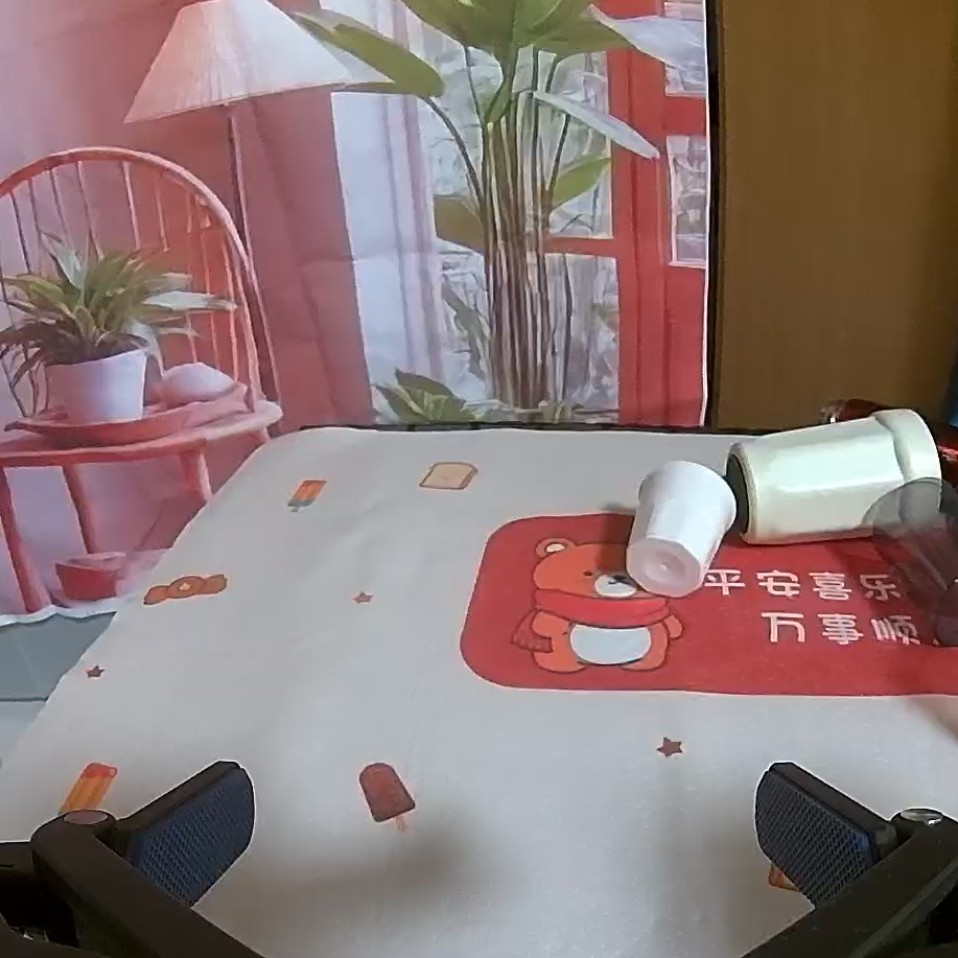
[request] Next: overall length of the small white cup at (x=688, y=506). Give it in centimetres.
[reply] Estimated 8.4 centimetres.
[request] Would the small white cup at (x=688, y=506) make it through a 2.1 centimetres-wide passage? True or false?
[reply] false
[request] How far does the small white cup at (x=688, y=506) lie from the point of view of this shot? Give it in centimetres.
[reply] Around 44.7 centimetres.
